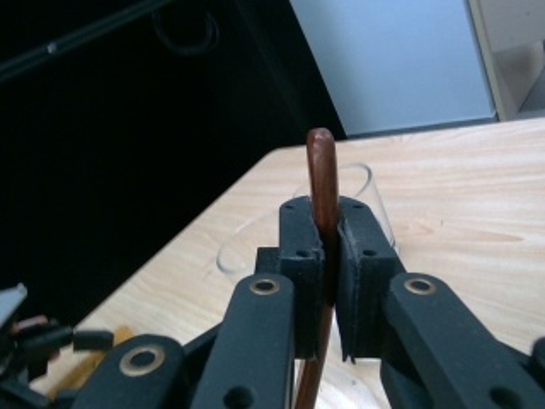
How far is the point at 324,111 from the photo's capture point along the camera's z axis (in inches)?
65.39

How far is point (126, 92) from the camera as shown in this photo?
1367mm

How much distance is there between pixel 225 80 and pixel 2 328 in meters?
1.435

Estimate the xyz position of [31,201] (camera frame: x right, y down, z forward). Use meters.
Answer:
(-0.744, -0.008, 1.176)

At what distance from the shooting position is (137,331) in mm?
442

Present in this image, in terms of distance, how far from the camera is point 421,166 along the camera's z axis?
1.380 feet

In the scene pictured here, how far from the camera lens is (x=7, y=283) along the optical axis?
1.139 meters

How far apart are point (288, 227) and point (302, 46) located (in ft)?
5.270

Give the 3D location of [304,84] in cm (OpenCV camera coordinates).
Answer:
(14.1, -52.6, 161.7)

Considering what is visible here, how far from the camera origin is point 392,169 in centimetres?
44.5

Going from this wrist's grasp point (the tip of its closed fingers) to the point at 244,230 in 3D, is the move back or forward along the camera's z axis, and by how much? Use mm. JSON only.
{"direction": "forward", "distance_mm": 219}

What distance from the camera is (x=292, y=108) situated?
1646 mm

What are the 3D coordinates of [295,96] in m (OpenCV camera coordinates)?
(0.105, -0.483, 1.648)

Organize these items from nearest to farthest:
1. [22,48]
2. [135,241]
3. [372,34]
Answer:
[22,48], [135,241], [372,34]

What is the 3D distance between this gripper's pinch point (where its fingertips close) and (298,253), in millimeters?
32

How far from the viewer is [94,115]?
129.5 cm

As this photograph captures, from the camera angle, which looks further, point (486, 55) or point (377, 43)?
point (377, 43)

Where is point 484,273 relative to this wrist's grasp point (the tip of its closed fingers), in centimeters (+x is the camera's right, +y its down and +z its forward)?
(14.2, 4.4, 15.2)

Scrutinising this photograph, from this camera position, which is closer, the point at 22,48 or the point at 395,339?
the point at 395,339

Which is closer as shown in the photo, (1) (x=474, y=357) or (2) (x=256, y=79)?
(1) (x=474, y=357)

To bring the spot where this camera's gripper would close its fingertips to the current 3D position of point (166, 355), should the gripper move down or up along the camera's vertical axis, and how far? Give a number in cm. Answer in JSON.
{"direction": "down", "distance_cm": 1.6}

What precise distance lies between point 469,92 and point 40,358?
5.157ft

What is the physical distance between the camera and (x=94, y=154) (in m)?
1.296

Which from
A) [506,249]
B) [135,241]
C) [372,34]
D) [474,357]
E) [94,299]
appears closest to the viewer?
[474,357]

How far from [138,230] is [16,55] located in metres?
0.664

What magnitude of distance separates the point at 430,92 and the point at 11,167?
1.529 m

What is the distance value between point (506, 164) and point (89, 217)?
1268 millimetres
